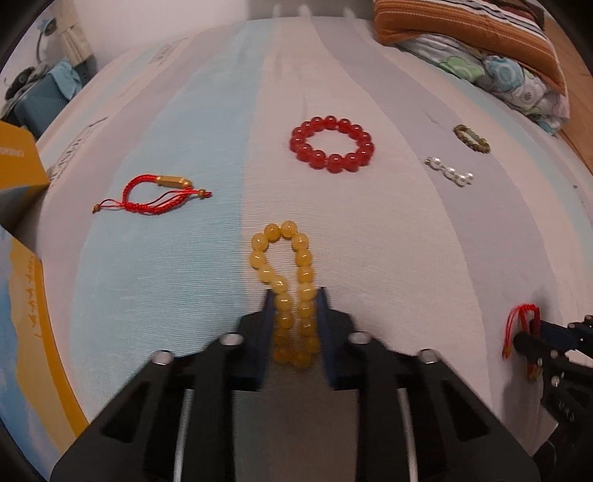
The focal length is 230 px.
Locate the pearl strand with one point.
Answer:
(450,171)

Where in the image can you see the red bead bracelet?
[332, 145]

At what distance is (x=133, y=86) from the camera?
14.72 inches

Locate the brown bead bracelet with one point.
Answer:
[471,138]

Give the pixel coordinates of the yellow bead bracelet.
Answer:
(283, 259)

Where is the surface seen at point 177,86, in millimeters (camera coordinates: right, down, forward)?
(-216, -293, 307)

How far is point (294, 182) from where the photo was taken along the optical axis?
0.533 ft

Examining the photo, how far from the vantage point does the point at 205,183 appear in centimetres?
16.5

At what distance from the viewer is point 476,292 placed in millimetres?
118

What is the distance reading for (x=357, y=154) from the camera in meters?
0.17

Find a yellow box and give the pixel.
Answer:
(20, 156)

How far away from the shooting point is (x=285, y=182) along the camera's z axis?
163mm

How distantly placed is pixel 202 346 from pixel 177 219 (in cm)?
9.0

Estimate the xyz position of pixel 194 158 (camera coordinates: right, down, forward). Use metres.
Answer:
(-0.091, -0.078, 0.183)

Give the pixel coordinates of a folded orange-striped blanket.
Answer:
(467, 33)

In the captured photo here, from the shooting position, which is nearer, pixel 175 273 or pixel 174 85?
pixel 175 273

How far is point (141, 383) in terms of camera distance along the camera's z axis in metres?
0.05

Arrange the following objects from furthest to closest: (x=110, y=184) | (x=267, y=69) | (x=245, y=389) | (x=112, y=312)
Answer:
(x=267, y=69), (x=110, y=184), (x=112, y=312), (x=245, y=389)

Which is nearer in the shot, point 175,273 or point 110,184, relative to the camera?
point 175,273

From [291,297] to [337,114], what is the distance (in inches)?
7.84

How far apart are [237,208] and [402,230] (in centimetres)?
11.3

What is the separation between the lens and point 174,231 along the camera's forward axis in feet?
0.47

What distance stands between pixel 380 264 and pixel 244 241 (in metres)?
0.08
